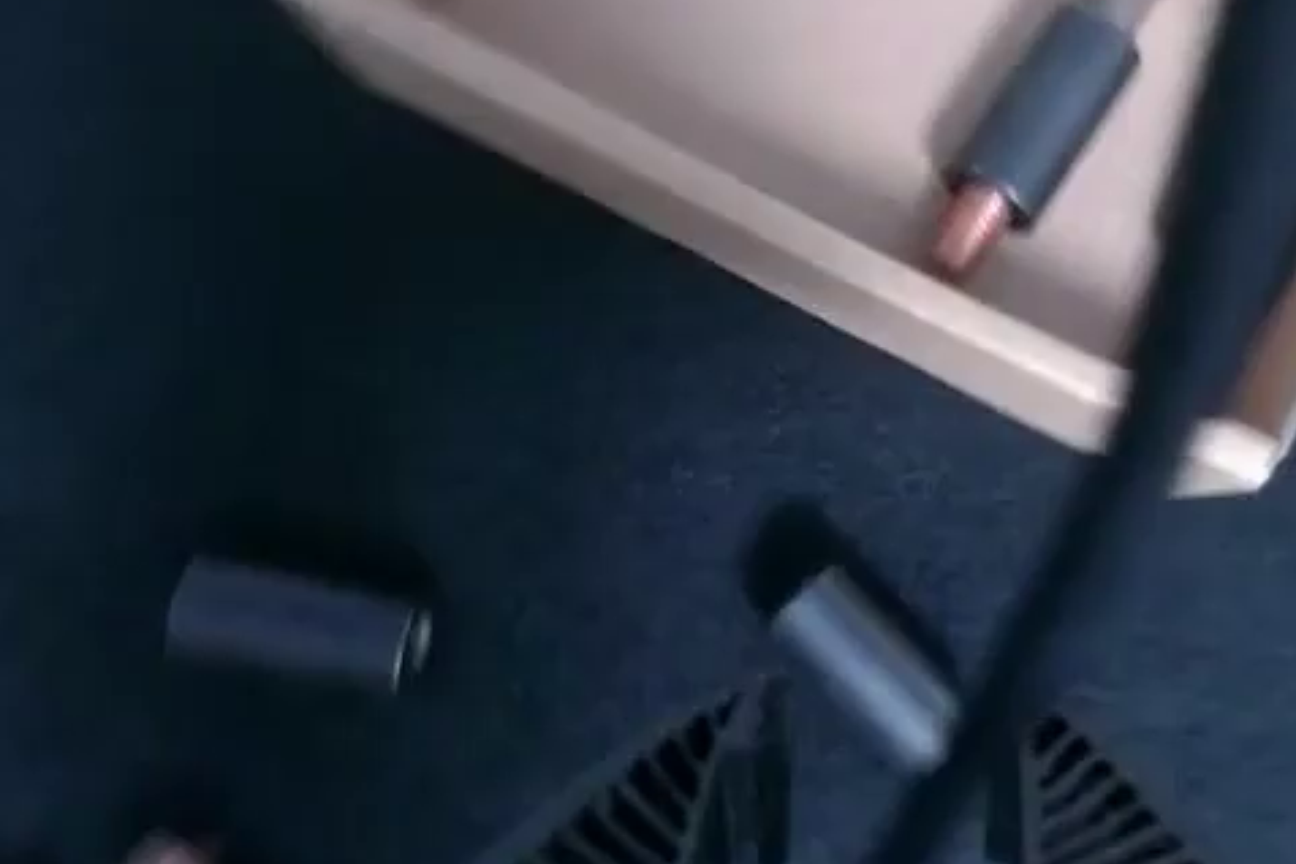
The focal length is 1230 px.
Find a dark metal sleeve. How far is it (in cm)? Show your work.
Position in the image: (1047, 110)
Edges: (997, 186), (1107, 21)
Span in the image = √((1107 - 997)² + (186 - 21)²) = 198 px
Actual span ≈ 3.5 cm
Depth = focal length · actual span / span in the image = 1230 · 3.5 / 198 = 21.7 cm
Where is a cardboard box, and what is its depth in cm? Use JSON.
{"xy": [751, 69], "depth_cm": 23.1}
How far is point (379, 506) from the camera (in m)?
0.22
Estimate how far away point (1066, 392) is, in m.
0.20
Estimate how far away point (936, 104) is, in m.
0.23
